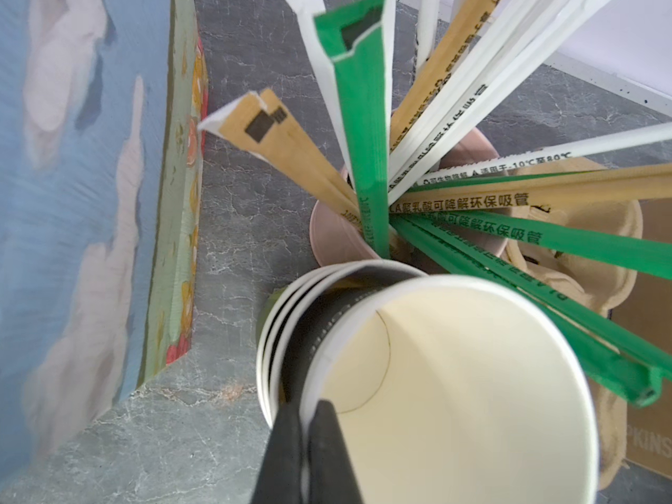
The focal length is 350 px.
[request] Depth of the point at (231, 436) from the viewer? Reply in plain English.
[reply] From the viewpoint of this photo, the point at (231, 436) is 26.1 centimeters away.
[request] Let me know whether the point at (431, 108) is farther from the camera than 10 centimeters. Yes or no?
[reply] yes
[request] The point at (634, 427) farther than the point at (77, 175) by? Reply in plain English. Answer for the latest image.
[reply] Subtracting the depth of the point at (77, 175) from that of the point at (634, 427) gives 23.1 centimeters.
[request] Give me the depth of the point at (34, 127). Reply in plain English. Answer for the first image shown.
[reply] Looking through the camera, the point at (34, 127) is about 5.9 centimeters away.
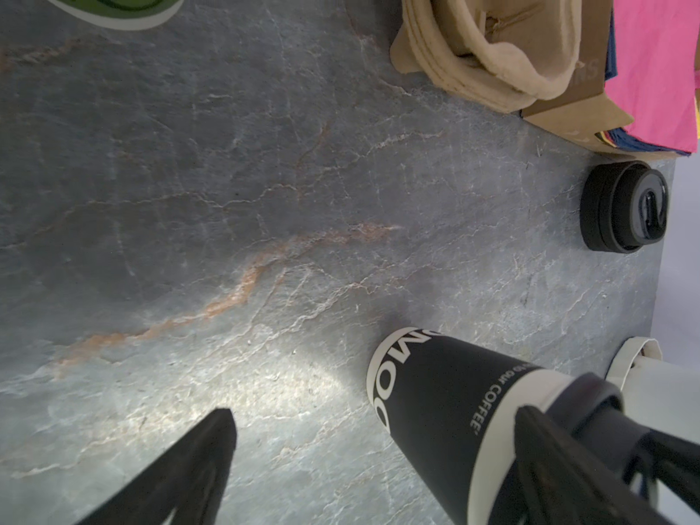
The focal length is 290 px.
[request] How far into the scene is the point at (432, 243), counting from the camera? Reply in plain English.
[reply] Measured from the camera, the point at (432, 243) is 20.8 centimeters away.
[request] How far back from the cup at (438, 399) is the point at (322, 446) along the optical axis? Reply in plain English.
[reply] Relative to the camera, the point at (322, 446) is deeper than the cup at (438, 399) by 5.0 centimeters.
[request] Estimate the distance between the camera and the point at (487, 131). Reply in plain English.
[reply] The point at (487, 131) is at a depth of 22.0 centimeters.
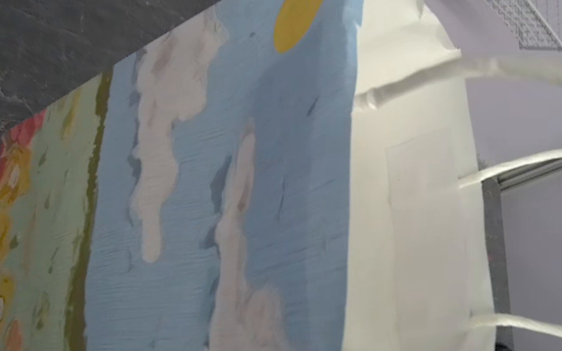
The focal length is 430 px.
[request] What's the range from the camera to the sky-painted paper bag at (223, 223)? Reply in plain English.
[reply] The sky-painted paper bag at (223, 223) sits 13.8 centimeters from the camera.
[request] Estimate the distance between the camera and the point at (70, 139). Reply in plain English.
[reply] Looking through the camera, the point at (70, 139) is about 24.3 centimeters away.
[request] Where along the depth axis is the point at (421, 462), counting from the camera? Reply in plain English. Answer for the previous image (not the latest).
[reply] The distance between the lens and the point at (421, 462) is 13.7 centimeters.
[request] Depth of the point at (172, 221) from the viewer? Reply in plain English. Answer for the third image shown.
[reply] The point at (172, 221) lies at roughly 15.8 centimeters from the camera.
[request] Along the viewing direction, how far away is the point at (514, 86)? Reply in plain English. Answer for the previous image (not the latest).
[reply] The estimated depth of the point at (514, 86) from the camera is 13.4 centimeters.
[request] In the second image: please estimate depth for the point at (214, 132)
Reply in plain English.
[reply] The camera sees the point at (214, 132) at a depth of 14.0 centimeters.
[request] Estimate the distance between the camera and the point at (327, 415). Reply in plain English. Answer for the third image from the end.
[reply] The z-distance from the camera to the point at (327, 415) is 8.9 centimeters.
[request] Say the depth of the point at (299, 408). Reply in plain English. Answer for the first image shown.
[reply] Along the camera's viewing axis, the point at (299, 408) is 8.9 centimeters out.
